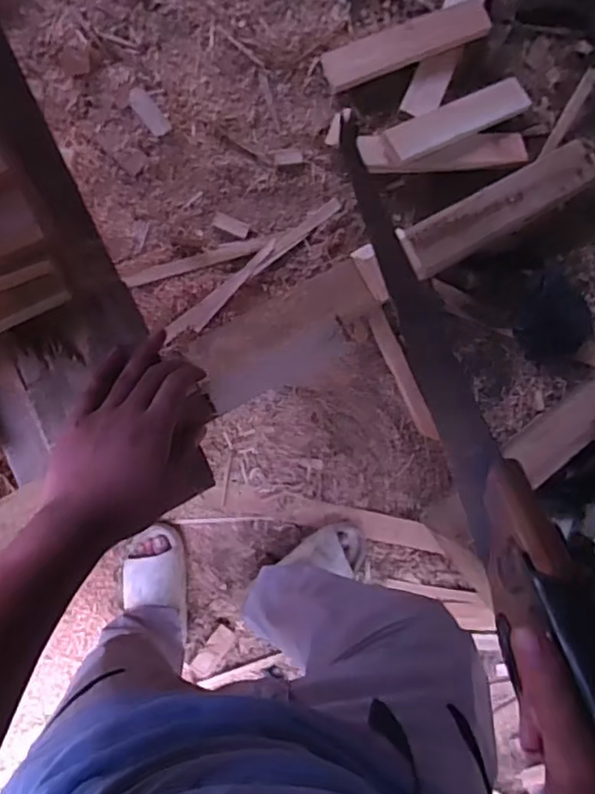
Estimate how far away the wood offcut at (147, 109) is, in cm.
129.6
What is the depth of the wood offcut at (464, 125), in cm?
140.4
